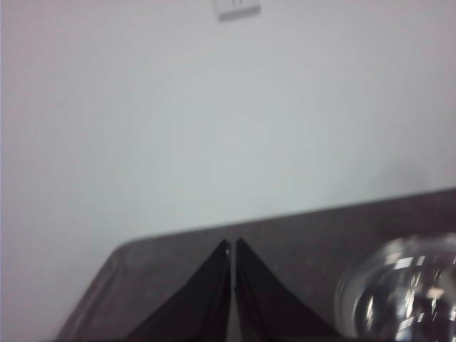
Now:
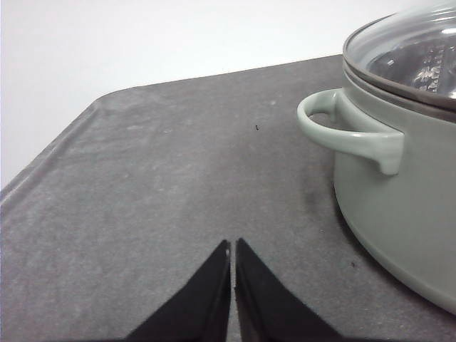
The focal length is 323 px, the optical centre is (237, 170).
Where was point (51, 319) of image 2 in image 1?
out of view
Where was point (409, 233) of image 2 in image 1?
out of view
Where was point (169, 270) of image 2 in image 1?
out of view
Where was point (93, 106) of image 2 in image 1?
[111, 262]
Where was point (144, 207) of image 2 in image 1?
out of view
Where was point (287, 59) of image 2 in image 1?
[283, 213]
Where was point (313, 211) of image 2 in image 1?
out of view
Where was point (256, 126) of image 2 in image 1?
hidden
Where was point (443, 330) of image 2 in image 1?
out of view
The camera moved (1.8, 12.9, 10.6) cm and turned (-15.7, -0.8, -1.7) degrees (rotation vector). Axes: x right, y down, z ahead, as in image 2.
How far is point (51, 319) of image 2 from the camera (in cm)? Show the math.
Match in image 1: out of view, so can't triangulate
Depth by eye ≈ 25.6 cm
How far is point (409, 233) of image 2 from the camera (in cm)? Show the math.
Match in image 1: out of view, so can't triangulate
Depth by eye ≈ 18.1 cm
